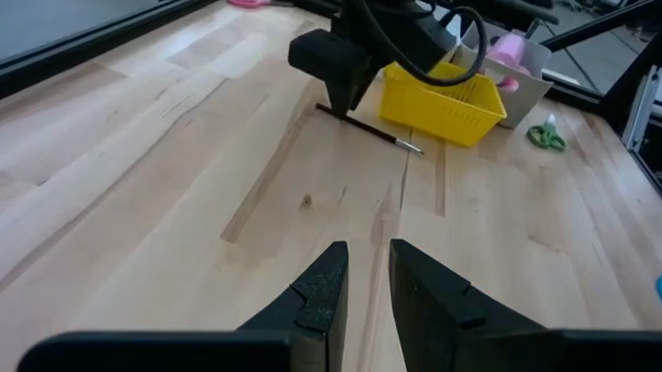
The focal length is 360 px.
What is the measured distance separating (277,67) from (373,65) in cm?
18.2

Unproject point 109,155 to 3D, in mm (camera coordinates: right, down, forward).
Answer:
(-180, -25, 291)

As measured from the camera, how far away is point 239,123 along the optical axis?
36.6 centimetres

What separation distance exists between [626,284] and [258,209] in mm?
353

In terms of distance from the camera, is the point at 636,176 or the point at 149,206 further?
the point at 636,176

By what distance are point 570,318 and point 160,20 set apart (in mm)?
570

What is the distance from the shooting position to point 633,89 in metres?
0.62

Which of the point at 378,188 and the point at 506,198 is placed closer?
the point at 378,188

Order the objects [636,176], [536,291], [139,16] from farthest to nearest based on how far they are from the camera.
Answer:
[636,176] > [139,16] > [536,291]

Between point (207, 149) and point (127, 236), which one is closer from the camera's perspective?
point (127, 236)

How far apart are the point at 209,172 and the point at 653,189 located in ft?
1.95

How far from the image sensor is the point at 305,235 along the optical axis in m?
0.28

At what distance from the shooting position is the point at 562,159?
49.1cm

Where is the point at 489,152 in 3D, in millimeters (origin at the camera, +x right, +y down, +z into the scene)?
(202, -42, 452)

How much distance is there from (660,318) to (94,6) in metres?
2.93

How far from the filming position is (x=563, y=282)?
0.32m

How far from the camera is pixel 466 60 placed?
484 mm

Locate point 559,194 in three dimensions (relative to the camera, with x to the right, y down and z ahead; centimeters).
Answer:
(27.6, 1.1, 42.3)

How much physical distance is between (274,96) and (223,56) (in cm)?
10.2

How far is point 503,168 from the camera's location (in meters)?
0.43

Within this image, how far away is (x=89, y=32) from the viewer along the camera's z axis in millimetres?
390

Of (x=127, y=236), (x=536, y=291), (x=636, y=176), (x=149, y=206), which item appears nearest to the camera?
(x=127, y=236)

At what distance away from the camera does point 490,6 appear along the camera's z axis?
969mm
